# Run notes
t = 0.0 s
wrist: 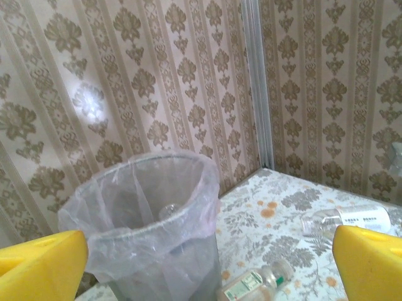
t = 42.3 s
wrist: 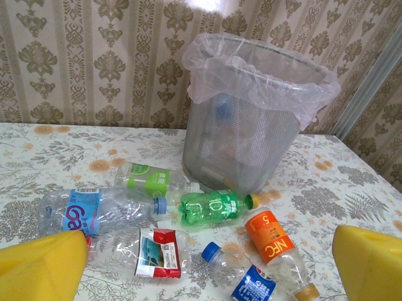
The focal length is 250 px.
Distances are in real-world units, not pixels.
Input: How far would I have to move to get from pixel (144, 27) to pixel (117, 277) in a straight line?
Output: 0.492 m
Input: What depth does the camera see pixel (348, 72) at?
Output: 0.808 m
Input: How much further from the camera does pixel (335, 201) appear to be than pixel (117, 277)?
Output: 0.263 m
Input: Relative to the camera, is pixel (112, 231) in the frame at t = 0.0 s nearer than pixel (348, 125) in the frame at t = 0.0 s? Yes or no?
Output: yes
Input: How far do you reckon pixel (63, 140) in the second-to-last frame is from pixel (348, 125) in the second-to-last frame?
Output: 0.762 m
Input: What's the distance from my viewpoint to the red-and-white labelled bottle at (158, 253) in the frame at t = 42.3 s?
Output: 0.365 m
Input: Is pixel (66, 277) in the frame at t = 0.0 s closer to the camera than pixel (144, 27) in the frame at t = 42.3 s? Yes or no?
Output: yes
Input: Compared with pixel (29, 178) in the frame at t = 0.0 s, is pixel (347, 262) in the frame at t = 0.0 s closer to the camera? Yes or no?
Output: yes
